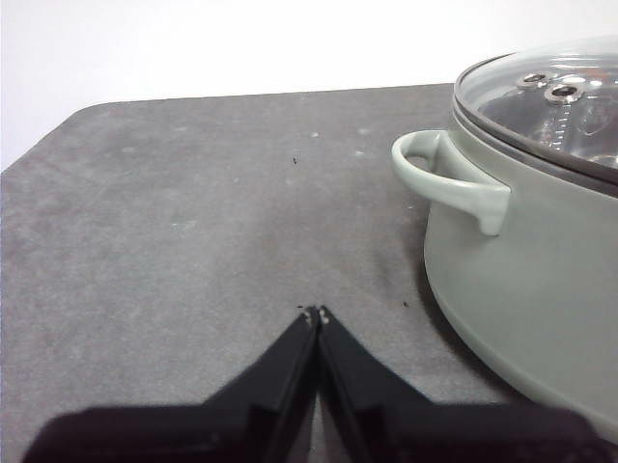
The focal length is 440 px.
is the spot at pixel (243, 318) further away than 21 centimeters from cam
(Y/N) Y.
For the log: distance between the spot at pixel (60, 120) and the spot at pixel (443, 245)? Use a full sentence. The straight-line distance between the spot at pixel (60, 120) and the spot at pixel (443, 245) is 74.1 centimeters.
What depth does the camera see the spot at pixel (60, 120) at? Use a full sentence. Seen from the camera, the spot at pixel (60, 120) lies at a depth of 74.9 centimeters.
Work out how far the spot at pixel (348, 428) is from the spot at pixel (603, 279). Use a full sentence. The direct distance between the spot at pixel (348, 428) and the spot at pixel (603, 279) works out to 13.4 centimeters.
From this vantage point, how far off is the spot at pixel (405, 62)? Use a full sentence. The z-distance from the camera to the spot at pixel (405, 62) is 73.9 centimeters.
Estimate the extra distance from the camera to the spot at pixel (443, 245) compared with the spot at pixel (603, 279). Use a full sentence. Measured from the camera, the spot at pixel (443, 245) sits behind the spot at pixel (603, 279) by 8.1 centimeters.
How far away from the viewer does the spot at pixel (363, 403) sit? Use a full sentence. Seen from the camera, the spot at pixel (363, 403) lies at a depth of 7.7 centimeters.
